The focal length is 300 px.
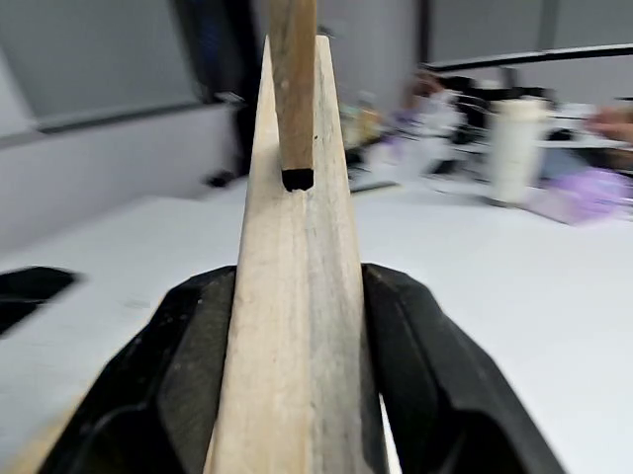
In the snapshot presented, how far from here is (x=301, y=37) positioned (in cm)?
6.7

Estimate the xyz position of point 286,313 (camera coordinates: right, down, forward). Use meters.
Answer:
(-0.007, 0.016, 0.079)

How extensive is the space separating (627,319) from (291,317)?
363mm

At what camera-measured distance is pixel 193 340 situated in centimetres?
6.3

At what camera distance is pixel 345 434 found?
6.5cm

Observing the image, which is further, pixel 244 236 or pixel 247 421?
pixel 244 236

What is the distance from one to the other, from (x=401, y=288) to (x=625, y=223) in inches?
21.56

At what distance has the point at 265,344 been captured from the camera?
2.94 inches

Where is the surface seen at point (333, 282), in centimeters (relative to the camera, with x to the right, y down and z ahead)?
(0.6, 0.8, 8.3)

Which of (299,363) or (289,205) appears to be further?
(289,205)

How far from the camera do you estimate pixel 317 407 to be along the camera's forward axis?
0.067 m

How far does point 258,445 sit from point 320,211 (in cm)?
6.5

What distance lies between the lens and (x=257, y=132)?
122 mm

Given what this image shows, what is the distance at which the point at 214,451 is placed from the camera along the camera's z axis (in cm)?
6.5

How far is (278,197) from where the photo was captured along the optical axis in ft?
0.328

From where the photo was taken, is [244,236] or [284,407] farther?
[244,236]

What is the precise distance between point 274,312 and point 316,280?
0.014m

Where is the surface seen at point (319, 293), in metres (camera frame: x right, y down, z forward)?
(0.002, 0.011, 0.081)

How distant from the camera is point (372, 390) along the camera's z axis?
7.0cm

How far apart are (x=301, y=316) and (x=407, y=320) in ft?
0.090
